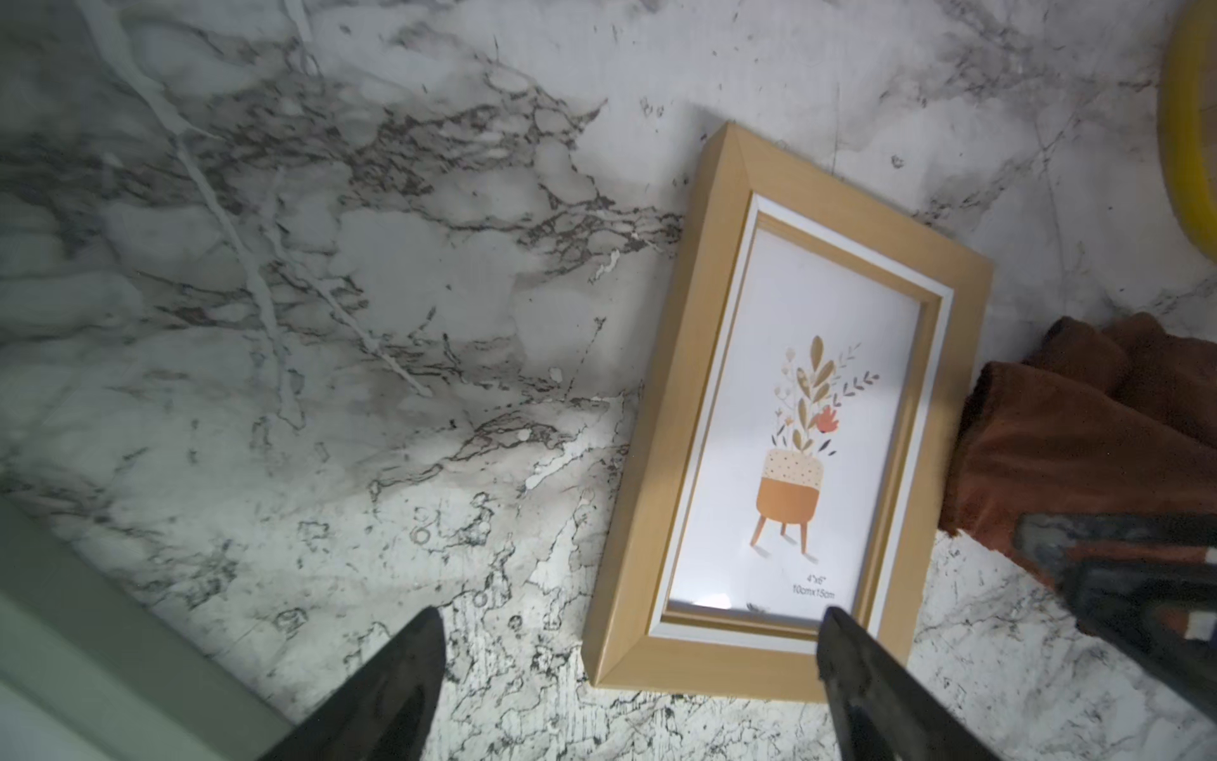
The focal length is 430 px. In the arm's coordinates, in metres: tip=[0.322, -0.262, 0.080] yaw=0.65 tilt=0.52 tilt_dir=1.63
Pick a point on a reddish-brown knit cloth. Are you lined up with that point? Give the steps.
Reddish-brown knit cloth: at (1088, 429)
Going straight down, the gripper lands at: (561, 519)
Offset right in the picture: about 0.222 m
Offset up in the picture: about 0.028 m
Picture right, in the arm's axes = (cos(yaw), sin(yaw)) = (cos(0.65), sin(0.65)) = (0.796, 0.605)
Picture up, in the arm's axes = (-sin(yaw), cos(yaw)) = (-0.605, 0.796)
Move = offset right * picture right + offset up * picture up = 0.222 * (0.796, 0.605) + 0.028 * (-0.605, 0.796) = (0.160, 0.157) m
New position = tip + move = (0.322, -0.262) + (0.160, 0.157) = (0.482, -0.105) m
Length of the move = sqrt(0.160^2 + 0.157^2) = 0.224 m
Lined up (within 0.02 m)? 0.224 >= 0.02, so no
